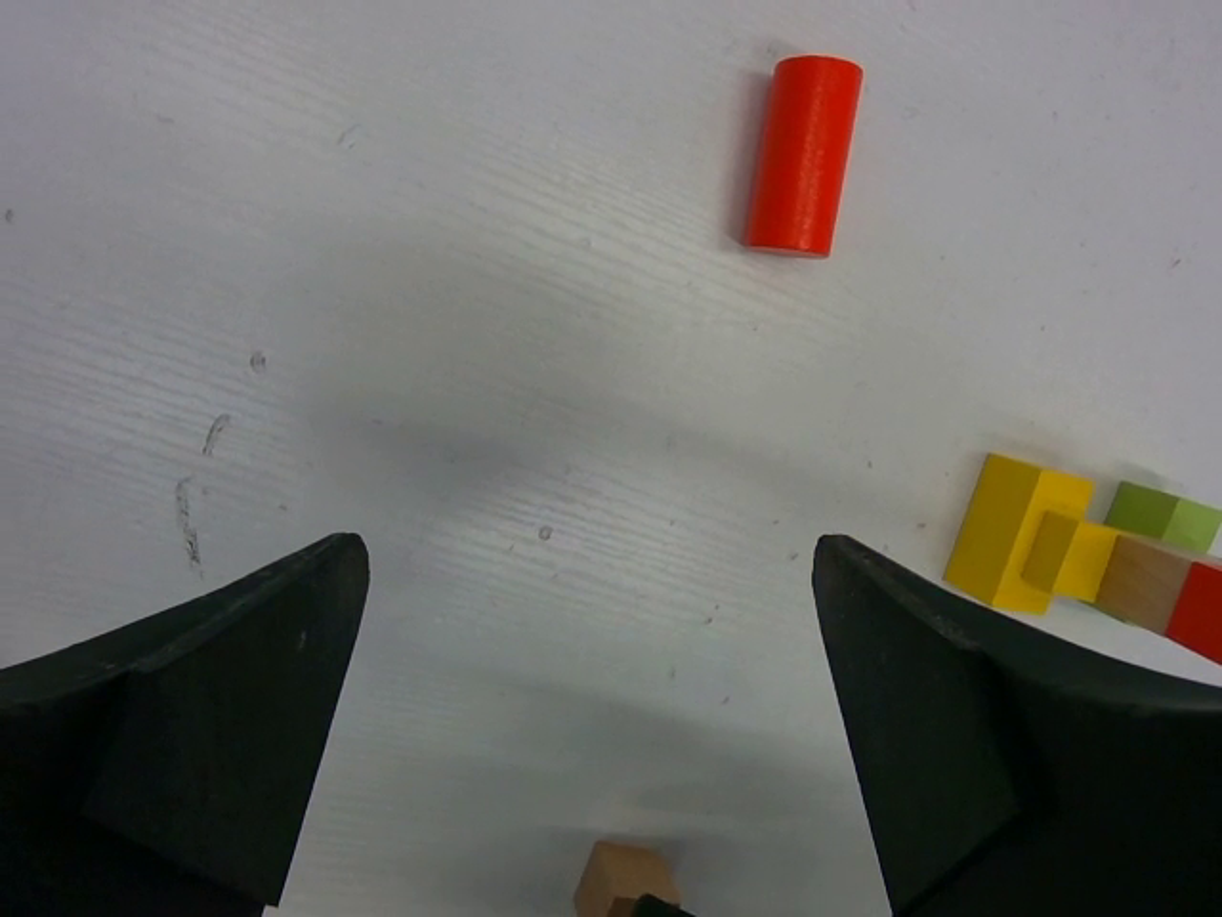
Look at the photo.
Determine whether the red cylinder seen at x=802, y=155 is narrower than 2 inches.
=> Yes
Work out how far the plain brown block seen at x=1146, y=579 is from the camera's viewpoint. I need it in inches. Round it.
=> 9
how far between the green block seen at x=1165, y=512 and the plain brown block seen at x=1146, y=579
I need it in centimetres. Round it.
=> 6
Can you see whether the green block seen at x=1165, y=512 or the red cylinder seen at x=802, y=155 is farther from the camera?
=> green block
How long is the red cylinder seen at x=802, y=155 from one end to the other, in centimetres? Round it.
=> 5
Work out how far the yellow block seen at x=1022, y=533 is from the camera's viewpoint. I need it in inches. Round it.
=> 10
